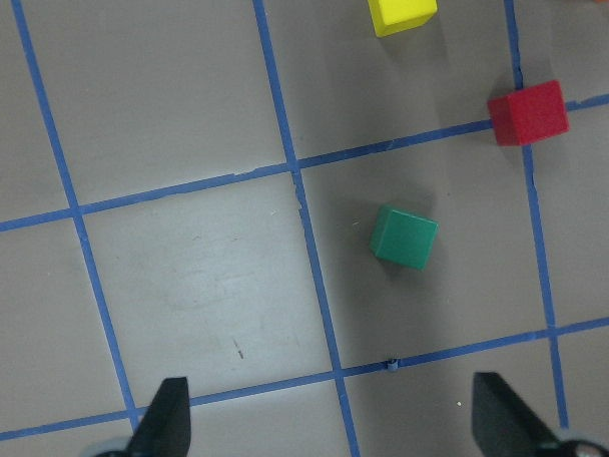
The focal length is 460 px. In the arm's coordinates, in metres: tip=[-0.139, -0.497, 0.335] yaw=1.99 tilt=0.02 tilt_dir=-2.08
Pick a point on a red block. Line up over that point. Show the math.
Red block: at (530, 115)
Where the gripper would land: (308, 240)
Offset right in the image ≈ 0.206 m
Offset up in the image ≈ 0.119 m
Image right, in the arm's axes = (cos(yaw), sin(yaw)) = (cos(1.99), sin(1.99)) = (-0.407, 0.913)
Image up, in the arm's axes = (-sin(yaw), cos(yaw)) = (-0.913, -0.407)
Move = offset right · image right + offset up · image up = 0.206 · (-0.407, 0.913) + 0.119 · (-0.913, -0.407) = (-0.192, 0.140) m
New position = tip + move = (-0.139, -0.497) + (-0.192, 0.140) = (-0.331, -0.357) m
Length of the move = √((-0.192)² + 0.140²) = 0.238 m
Lined up already (within 0.02 m)? 0.238 ≥ 0.02, so no
